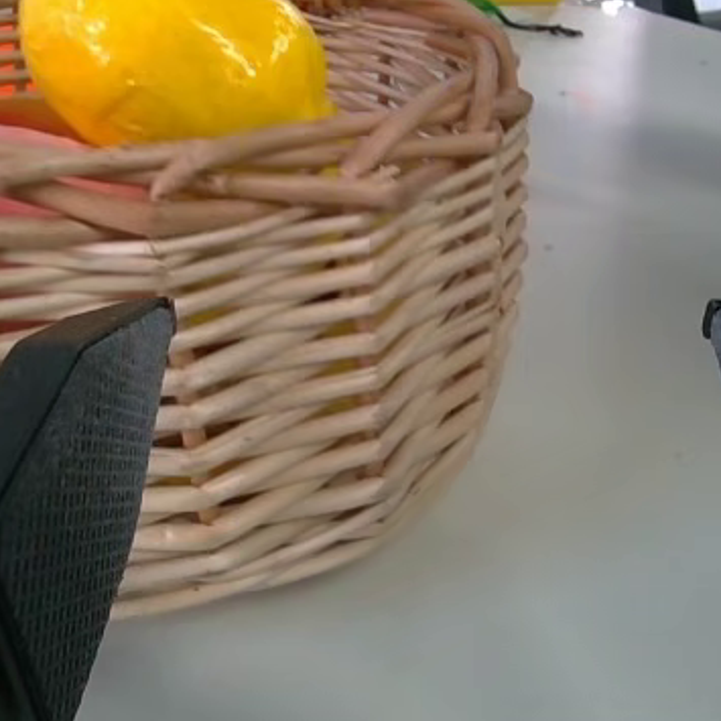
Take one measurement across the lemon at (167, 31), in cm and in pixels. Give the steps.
Real size ~ 6.2 cm
Edges: (22, 44), (305, 19)
Apparent size = sqrt((305 - 22)**2 + (44 - 19)**2) = 284 px
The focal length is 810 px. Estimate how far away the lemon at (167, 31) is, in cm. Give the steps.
Depth = focal length * real size / apparent size = 810 * 6.2 / 284 = 17.7 cm
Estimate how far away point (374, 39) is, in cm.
26.1
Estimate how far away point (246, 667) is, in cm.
16.6
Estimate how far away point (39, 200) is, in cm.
12.0
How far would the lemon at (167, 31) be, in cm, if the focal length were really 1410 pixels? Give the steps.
Depth = focal length * real size / apparent size = 1410 * 6.2 / 284 = 30.8 cm
